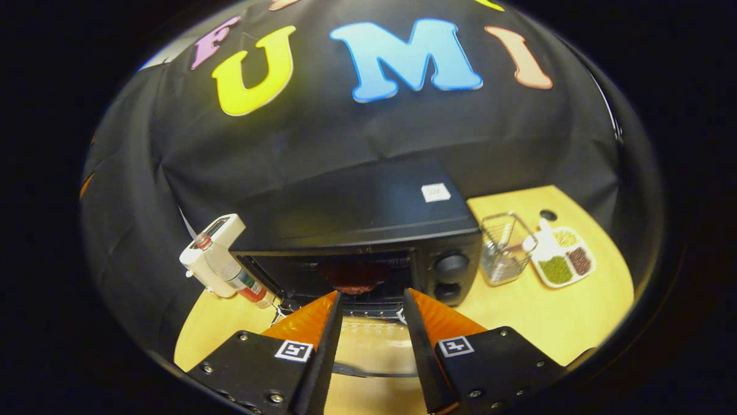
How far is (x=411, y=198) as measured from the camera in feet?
0.813

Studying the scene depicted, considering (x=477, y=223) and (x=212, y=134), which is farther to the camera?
(x=212, y=134)

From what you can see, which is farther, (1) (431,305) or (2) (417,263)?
(2) (417,263)

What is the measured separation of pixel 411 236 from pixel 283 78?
52.6 cm

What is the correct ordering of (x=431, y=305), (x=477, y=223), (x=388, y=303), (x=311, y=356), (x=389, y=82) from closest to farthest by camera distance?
(x=311, y=356) < (x=431, y=305) < (x=477, y=223) < (x=388, y=303) < (x=389, y=82)

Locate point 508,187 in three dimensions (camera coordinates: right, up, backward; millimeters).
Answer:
(400, 69, -454)

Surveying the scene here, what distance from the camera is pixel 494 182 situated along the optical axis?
1.481ft

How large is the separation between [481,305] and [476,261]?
0.452 feet

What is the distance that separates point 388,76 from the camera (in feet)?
1.186

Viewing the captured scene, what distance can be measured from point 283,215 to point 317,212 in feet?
0.232

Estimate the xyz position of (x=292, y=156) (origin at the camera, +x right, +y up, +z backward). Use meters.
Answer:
(-0.200, 0.156, -0.478)

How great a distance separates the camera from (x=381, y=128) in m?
0.427

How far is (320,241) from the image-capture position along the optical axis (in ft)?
0.706

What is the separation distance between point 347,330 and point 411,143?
461 millimetres

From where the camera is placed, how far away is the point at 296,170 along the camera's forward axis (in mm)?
497

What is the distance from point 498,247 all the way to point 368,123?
396 mm

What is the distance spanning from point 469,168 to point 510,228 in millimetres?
217

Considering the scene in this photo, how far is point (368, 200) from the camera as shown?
10.63 inches

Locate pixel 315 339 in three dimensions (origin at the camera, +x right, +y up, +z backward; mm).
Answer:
(-26, -74, -74)

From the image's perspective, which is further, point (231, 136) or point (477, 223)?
point (231, 136)

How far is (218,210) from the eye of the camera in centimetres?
55.2

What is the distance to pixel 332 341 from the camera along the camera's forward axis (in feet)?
0.271

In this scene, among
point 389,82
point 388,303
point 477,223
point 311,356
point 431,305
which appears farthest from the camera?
point 389,82
